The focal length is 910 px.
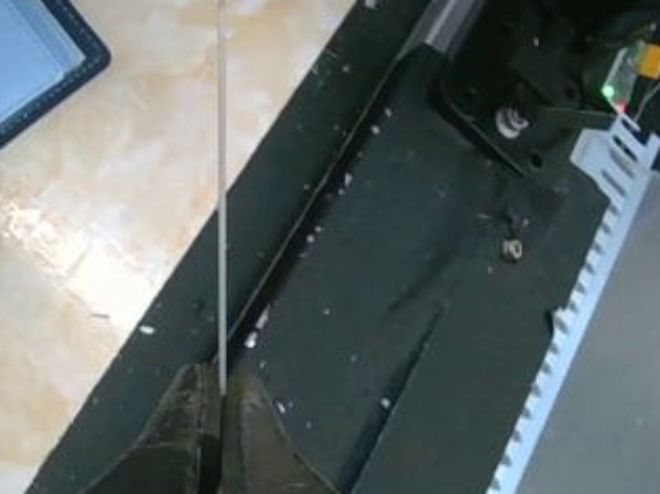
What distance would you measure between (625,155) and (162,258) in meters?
0.235

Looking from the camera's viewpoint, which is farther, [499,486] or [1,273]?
[499,486]

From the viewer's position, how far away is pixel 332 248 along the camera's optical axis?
1.113 ft

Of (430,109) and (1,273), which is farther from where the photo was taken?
(430,109)

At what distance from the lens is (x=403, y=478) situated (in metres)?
0.333

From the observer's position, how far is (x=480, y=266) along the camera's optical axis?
0.371m

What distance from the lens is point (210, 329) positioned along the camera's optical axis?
1.017 ft

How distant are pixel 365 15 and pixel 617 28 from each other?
0.350 feet

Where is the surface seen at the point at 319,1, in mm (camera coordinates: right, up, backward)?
(-5, 96, -359)

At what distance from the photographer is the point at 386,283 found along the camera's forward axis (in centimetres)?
34.9

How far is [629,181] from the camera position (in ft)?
1.411

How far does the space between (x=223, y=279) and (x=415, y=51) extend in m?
0.134

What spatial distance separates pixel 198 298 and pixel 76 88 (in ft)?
0.266

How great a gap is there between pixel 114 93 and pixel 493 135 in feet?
0.523

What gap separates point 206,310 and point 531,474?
0.151m

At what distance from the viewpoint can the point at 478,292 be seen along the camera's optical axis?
1.207 feet

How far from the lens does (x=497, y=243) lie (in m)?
0.377

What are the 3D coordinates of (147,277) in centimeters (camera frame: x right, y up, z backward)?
(-6.2, -1.0, -29.9)

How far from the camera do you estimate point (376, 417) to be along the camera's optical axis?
0.335 m

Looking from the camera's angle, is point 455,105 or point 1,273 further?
point 455,105

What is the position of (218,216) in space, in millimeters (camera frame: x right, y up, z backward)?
(-39, 10, -313)
